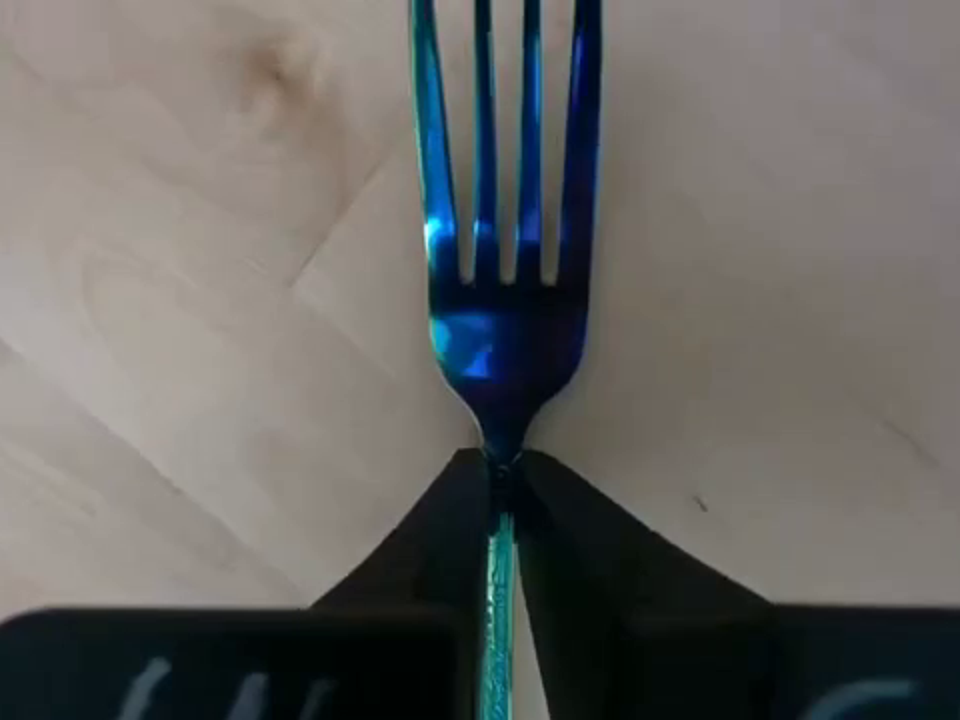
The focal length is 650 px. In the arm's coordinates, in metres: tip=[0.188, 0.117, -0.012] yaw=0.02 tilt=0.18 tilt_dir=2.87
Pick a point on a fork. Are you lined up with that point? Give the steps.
Fork: at (511, 323)
Where the gripper would land: (492, 471)
Error right in the picture ≈ 0.003 m
Error up in the picture ≈ 0.028 m
Picture right, in the arm's axes = (cos(yaw), sin(yaw)) = (cos(0.02), sin(0.02)) = (1.000, 0.020)
Picture up, in the arm's axes = (-sin(yaw), cos(yaw)) = (-0.020, 1.000)
Move = error right × picture right + error up × picture up = 0.003 × (1.000, 0.020) + 0.028 × (-0.020, 1.000) = (0.002, 0.028) m
Target = tip + move = (0.188, 0.117) + (0.002, 0.028) = (0.190, 0.145) m
Length of the move = √(0.002² + 0.028²) = 0.028 m
Lined up (within 0.02 m)? 0.028 ≥ 0.02, so no
